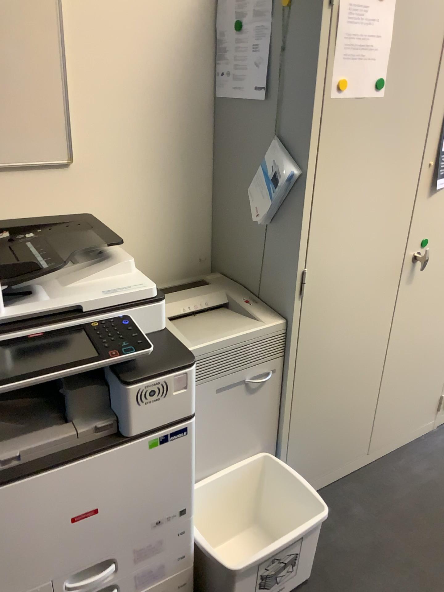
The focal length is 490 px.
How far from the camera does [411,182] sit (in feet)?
5.44

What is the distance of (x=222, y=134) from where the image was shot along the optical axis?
170 cm

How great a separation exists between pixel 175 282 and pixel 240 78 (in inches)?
29.1

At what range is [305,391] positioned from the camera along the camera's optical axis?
1.75 meters

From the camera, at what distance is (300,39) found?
51.6 inches

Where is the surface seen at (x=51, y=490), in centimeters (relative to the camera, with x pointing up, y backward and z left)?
(-43, -106, 37)

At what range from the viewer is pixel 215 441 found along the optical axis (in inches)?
63.1

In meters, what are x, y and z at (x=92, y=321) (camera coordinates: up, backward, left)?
(-0.07, -1.15, 0.30)

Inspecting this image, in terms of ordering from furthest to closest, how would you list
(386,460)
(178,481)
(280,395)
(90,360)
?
(386,460)
(280,395)
(178,481)
(90,360)

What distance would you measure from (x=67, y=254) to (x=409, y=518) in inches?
63.2

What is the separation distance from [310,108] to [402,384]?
4.22 ft

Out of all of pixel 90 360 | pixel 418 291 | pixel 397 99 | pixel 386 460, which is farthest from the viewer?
pixel 386 460

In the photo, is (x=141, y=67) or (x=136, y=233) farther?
(x=136, y=233)

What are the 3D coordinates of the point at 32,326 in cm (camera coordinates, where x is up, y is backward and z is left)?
(-8, -109, 42)

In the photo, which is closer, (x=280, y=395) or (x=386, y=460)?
(x=280, y=395)

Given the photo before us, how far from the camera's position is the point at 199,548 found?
139 cm

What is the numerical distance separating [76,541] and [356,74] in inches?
55.2

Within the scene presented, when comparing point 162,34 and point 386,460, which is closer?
point 162,34

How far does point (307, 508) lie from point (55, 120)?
4.74 feet

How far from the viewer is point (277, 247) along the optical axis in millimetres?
1553

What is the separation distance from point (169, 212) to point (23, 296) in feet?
2.40

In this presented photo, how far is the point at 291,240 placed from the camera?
4.86 ft

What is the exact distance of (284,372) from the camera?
5.45 ft
